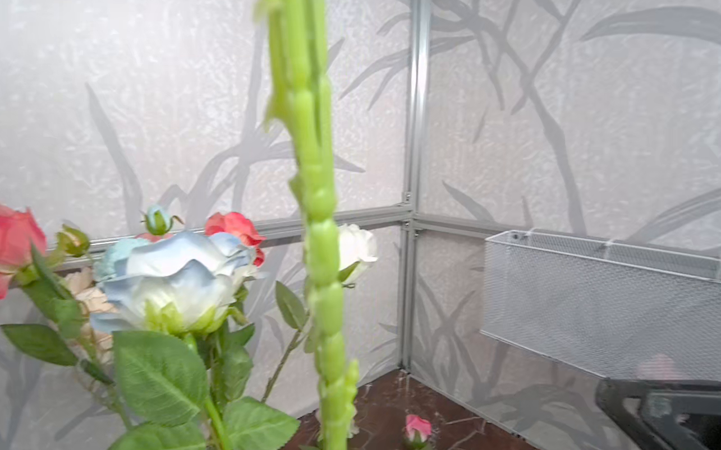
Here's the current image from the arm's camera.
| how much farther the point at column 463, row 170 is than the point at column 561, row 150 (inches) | 6 |
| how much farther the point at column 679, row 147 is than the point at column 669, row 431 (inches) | 16 |
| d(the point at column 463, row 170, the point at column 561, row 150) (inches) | 8 |
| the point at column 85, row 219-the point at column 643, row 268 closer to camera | point at column 85, row 219 |
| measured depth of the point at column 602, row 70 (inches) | 26 |
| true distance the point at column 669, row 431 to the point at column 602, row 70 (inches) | 25 |
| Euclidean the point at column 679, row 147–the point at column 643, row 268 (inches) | 7 |
